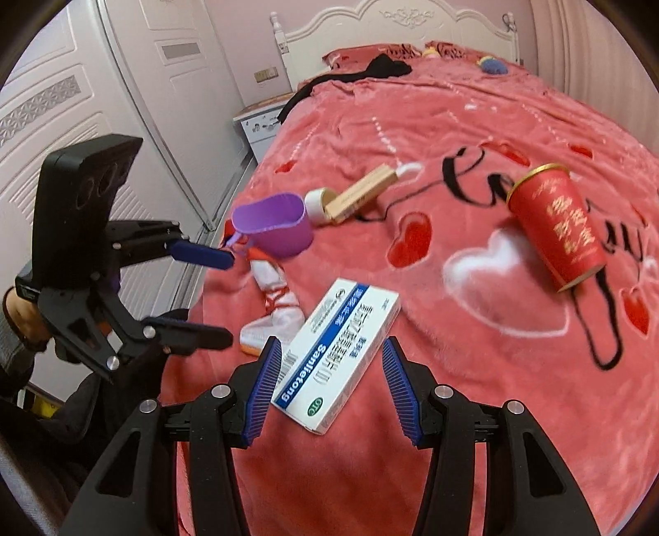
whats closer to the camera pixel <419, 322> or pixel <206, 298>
pixel <419, 322>

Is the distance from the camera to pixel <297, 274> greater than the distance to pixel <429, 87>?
No.

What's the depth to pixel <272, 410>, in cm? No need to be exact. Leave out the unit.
16

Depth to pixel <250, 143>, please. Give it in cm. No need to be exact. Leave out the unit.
150

